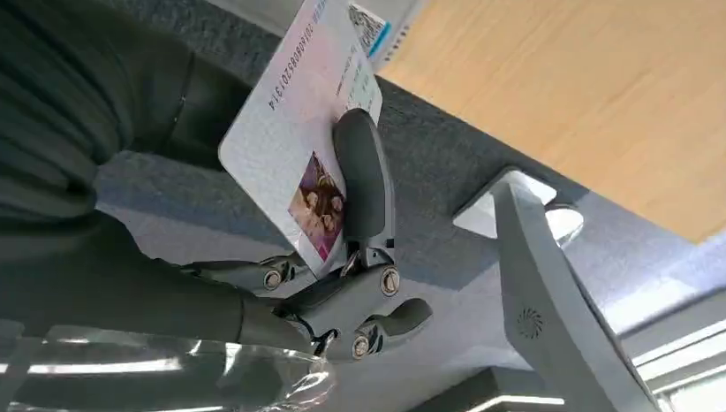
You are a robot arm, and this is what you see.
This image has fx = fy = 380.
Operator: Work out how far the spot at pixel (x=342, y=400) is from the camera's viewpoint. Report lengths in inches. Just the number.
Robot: 122.7
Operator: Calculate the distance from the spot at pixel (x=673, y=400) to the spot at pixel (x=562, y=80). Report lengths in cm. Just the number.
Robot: 404.9
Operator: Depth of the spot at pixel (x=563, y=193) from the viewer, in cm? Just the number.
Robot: 158.7
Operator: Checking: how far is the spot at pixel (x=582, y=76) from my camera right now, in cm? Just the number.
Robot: 26.8
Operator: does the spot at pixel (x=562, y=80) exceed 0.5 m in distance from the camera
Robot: No.
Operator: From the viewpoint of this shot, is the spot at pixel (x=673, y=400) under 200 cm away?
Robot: No.
